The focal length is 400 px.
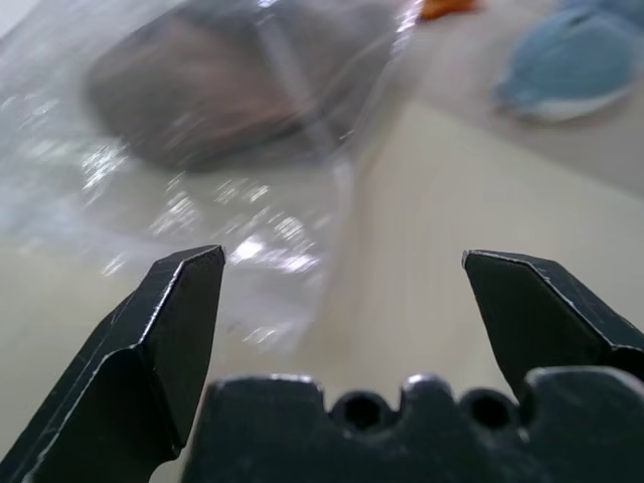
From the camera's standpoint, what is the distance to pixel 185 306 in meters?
0.072

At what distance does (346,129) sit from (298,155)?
0.038m

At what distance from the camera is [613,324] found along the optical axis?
0.200 ft

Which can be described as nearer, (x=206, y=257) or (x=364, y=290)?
(x=206, y=257)

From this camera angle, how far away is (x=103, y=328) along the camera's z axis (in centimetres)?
6.1

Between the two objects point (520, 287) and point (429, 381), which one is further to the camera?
point (520, 287)

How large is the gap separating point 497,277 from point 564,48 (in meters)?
0.229

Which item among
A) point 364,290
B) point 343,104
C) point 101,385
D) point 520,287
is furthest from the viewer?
point 343,104

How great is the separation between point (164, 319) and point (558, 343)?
0.066m

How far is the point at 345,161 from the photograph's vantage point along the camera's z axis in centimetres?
22.8

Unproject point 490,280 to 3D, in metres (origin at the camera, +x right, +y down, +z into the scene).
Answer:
(0.039, 0.009, 0.090)

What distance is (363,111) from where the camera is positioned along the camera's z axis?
252 mm

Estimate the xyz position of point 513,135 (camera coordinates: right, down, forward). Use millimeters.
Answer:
(120, -64, 240)

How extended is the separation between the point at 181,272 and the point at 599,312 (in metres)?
0.072

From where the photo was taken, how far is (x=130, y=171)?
225 millimetres

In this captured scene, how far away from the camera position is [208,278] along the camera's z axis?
0.291ft

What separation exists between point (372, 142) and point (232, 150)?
0.272ft

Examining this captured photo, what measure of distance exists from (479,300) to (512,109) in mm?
201

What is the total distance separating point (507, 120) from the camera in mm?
246

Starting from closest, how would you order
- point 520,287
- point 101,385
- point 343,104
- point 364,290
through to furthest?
point 101,385
point 520,287
point 364,290
point 343,104

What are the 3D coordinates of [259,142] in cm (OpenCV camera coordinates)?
(-3.3, -5.6, 22.7)

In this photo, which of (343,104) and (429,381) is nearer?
(429,381)

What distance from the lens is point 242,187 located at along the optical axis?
0.702 feet
